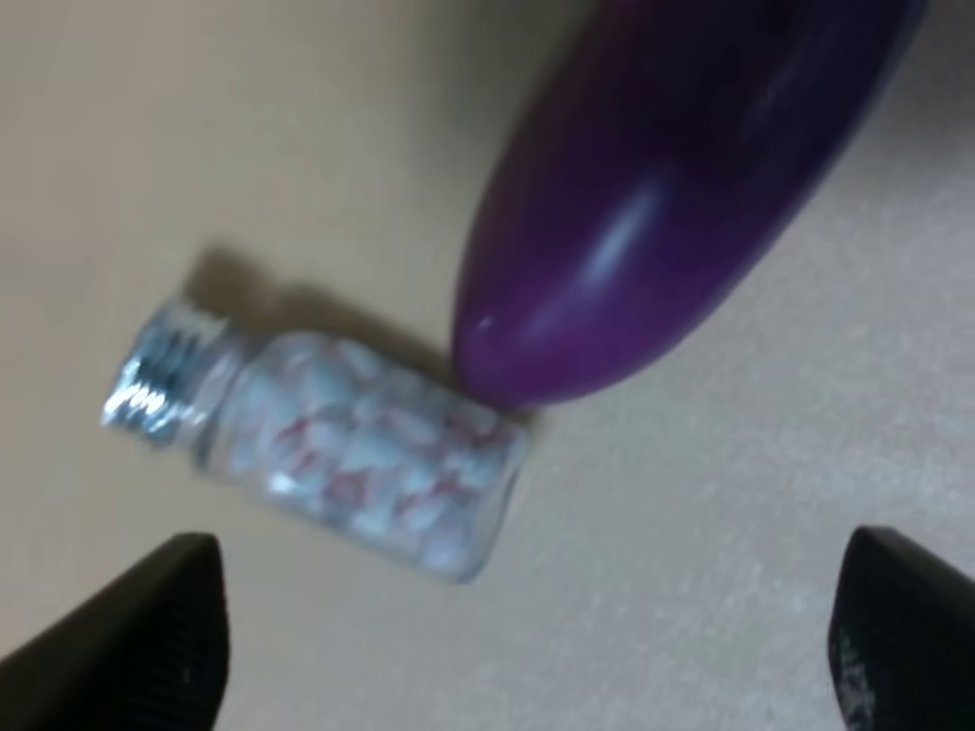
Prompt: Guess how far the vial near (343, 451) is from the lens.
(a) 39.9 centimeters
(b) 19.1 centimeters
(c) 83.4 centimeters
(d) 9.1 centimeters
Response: b

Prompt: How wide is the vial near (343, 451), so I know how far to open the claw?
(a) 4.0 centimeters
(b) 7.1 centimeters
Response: a

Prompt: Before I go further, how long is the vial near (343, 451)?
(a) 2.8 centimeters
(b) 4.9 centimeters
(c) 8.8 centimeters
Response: c

